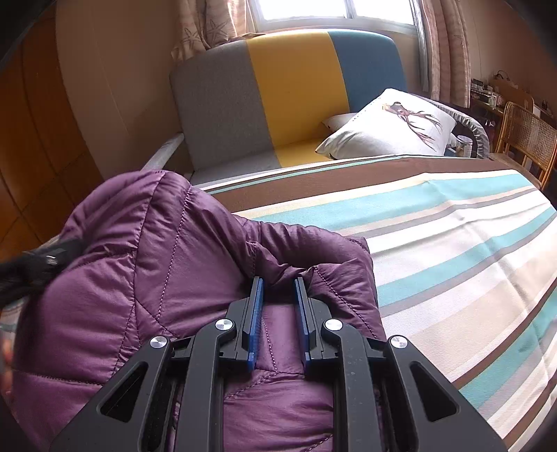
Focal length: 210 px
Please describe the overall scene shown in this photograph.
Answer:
The photograph shows a bedroom in which a robotic or hand-held gripper is positioned over a dark, crumpled, stitched item in the foreground. Behind it is a bed with a striped cover, a multicoloured padded headboard and a pillow. A window with curtains is visible at the top, and assorted items stand in the background on the right.
How far is the point at pixel (x=222, y=114) from the spot at pixel (x=292, y=149)? Reply in plain English.
Answer:
Roughly 0.342m in a straight line.
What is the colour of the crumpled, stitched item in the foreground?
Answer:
Dark purple.
what depth is the spot at pixel (x=292, y=149) at
Reply in plain English.
Answer:
That's 0.838m.
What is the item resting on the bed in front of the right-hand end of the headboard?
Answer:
A pillow.
